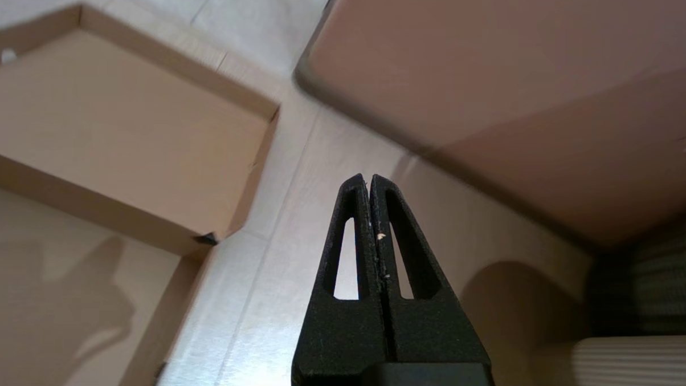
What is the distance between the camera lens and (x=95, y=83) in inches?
20.09

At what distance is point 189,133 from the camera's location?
0.55m

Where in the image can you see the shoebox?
[114, 135]

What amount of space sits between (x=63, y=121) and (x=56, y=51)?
127 millimetres

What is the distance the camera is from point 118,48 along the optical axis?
56.6 cm

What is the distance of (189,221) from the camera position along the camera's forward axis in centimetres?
47.4

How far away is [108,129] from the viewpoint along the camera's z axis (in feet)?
1.59

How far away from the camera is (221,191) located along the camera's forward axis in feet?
1.72

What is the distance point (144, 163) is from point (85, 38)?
236mm

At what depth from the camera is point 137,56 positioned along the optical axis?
0.57 m

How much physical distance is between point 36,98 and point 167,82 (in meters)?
0.17

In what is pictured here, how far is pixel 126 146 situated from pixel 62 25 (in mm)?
215

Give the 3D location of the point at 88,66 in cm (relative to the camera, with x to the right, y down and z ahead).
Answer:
(-36.6, -18.1, 51.9)

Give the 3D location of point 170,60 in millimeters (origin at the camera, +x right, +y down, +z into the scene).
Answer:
(-276, -212, 582)

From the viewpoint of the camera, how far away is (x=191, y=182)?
0.51 meters
